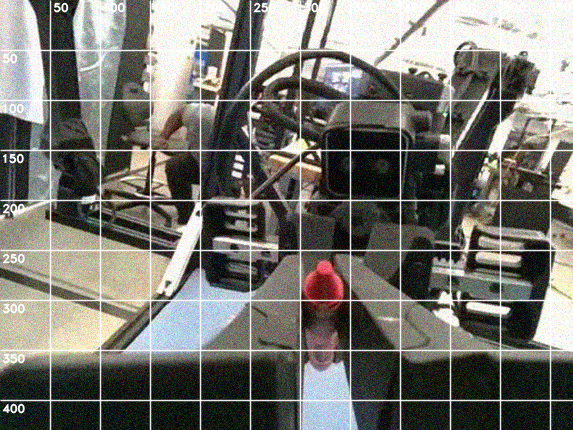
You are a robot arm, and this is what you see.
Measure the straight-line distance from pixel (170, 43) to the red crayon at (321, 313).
145.0 in
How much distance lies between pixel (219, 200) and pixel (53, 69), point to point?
23.0 in
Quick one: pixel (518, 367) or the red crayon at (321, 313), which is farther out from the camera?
the red crayon at (321, 313)
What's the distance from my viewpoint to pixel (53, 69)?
25.1 in
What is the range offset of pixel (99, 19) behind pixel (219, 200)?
92.3 in
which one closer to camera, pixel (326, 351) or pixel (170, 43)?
pixel (326, 351)
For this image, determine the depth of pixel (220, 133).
22.6 in
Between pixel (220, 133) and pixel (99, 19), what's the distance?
103.0 in
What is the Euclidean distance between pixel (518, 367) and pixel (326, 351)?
2.8 in
